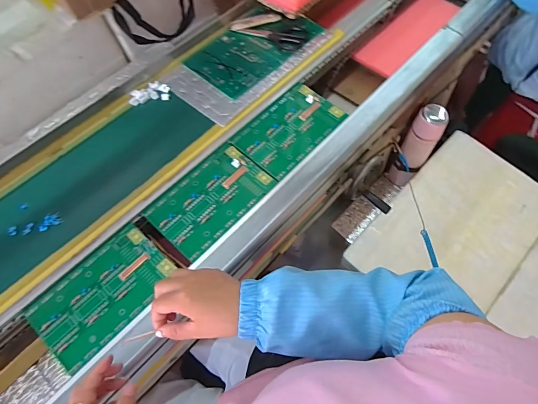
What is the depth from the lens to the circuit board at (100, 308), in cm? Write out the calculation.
Edges: (47, 349), (158, 247)
Physical size across the view ≈ 21.1 cm
Size in pixels = √((158 − 47)² + (349 − 247)²) = 151 px
Focal length ≈ 350 px
Depth = focal length × physical size / size in pixels = 350 × 21.1 / 151 = 48.9 cm
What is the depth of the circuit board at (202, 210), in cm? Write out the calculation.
Edges: (166, 240), (250, 160)
Physical size across the view ≈ 18.3 cm
Size in pixels = √((250 − 166)² + (240 − 160)²) = 116 px
Depth = focal length × physical size / size in pixels = 350 × 18.3 / 116 = 55.2 cm
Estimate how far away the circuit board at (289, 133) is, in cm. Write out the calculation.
Edges: (253, 162), (322, 97)
Physical size across the view ≈ 16.6 cm
Size in pixels = √((322 − 253)² + (162 − 97)²) = 95 px
Depth = focal length × physical size / size in pixels = 350 × 16.6 / 95 = 61.2 cm
